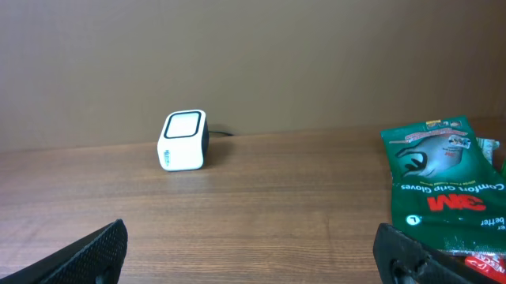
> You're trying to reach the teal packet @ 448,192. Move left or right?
Right.
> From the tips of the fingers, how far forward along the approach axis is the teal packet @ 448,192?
21.4 cm.
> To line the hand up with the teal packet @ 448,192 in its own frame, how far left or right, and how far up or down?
Right by 26.7 cm and down by 13.5 cm.
